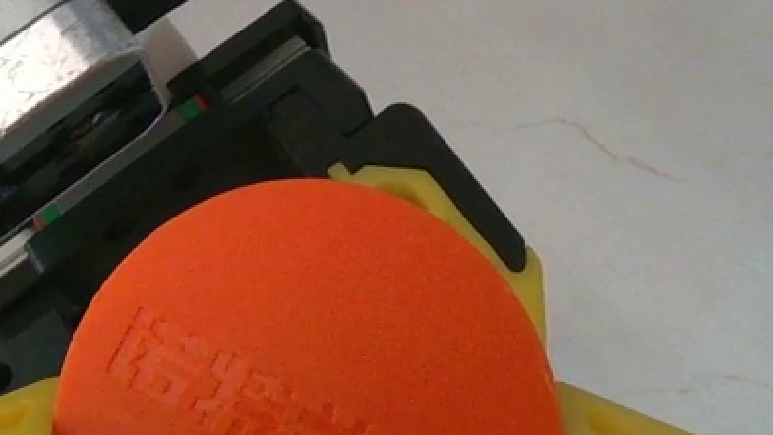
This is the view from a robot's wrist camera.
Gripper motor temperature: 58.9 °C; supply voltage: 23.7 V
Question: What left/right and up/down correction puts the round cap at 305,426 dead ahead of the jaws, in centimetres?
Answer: Move 0.1cm left and 1.7cm up.

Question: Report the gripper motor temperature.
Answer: The gripper motor temperature is 58.9 °C.

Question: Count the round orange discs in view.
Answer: Just one.

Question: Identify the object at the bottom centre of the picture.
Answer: It is a round orange disc with raised characters on its surface.

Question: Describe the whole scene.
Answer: A round orange disc with raised characters sits at the bottom, with yellow parts showing around its edge. Behind it is a black mechanical assembly with a silvery metal piece at the upper left. The background is a pale surface with a few thin brownish lines.

